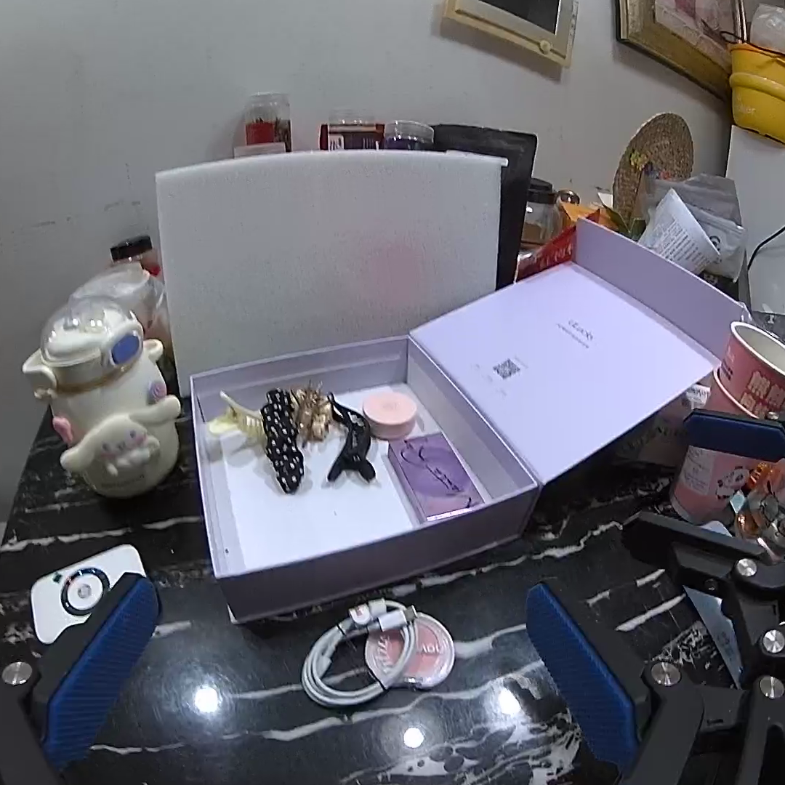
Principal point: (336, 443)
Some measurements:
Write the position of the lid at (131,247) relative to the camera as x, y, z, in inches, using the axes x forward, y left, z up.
(19.7, 10.8, 10.5)
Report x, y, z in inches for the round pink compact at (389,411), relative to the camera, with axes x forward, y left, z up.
(15.7, -1.8, 1.3)
